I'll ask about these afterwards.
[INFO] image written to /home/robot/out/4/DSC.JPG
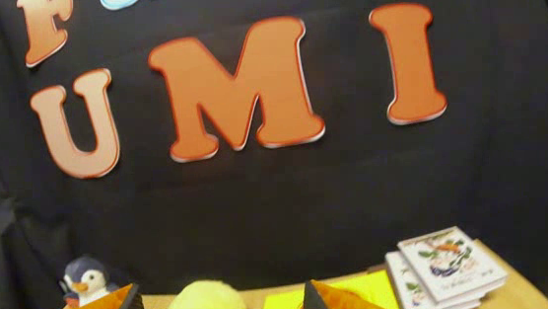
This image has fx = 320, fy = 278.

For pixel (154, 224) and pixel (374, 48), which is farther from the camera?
pixel (154, 224)
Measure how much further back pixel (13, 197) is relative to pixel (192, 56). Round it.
5 inches
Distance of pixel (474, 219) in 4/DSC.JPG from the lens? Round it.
31 inches
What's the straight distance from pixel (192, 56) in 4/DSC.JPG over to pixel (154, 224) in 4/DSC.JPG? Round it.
21 inches
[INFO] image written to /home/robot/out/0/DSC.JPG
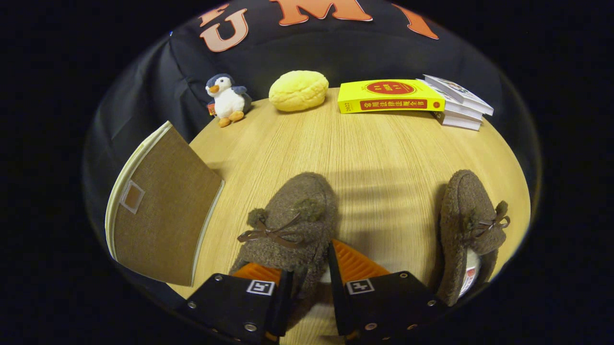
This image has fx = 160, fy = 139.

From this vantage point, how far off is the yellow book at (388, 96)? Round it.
11 inches
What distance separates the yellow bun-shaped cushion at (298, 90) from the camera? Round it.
13 inches
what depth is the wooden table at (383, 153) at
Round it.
10 inches
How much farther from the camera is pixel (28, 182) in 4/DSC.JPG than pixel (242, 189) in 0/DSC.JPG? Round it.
24 inches
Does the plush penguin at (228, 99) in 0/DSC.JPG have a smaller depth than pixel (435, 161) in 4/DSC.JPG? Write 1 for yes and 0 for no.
1
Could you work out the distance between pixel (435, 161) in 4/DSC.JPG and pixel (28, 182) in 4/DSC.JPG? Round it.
50 inches
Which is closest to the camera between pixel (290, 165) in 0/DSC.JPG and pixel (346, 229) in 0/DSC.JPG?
pixel (346, 229) in 0/DSC.JPG
